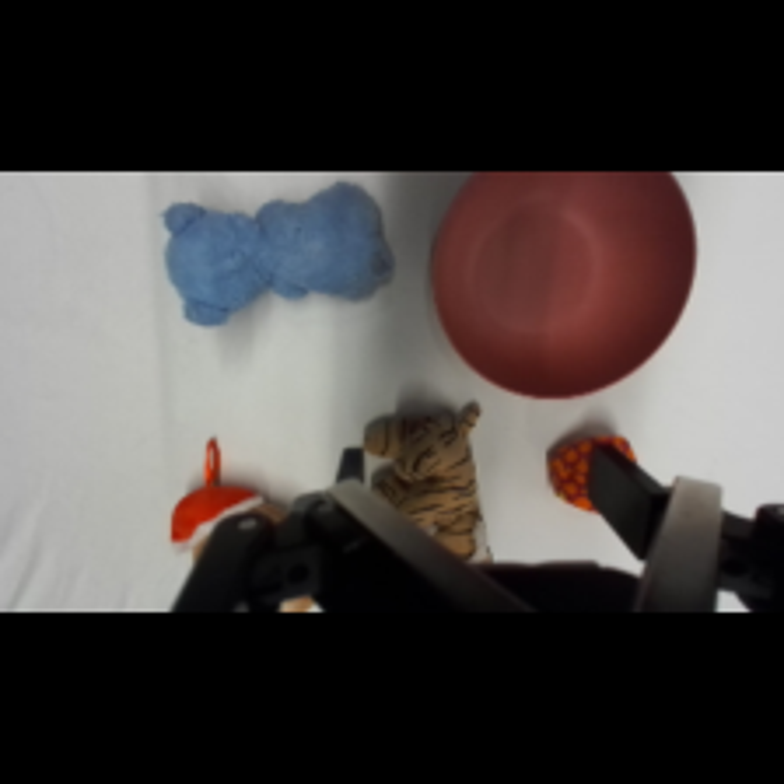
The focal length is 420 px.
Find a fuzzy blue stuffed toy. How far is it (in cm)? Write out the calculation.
Location: (334, 243)
Edge pixels: (168, 268), (384, 240)
Size in the image = sqrt((384 - 168)^2 + (268 - 240)^2) = 218 px
Actual size ≈ 14.3 cm
Depth = focal length * actual size / size in the image = 420 * 14.3 / 218 = 27.6 cm
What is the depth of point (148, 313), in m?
0.348
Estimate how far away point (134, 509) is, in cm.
38.6
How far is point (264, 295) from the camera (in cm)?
34.4
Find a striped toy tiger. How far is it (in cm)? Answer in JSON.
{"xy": [432, 481], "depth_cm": 32.0}
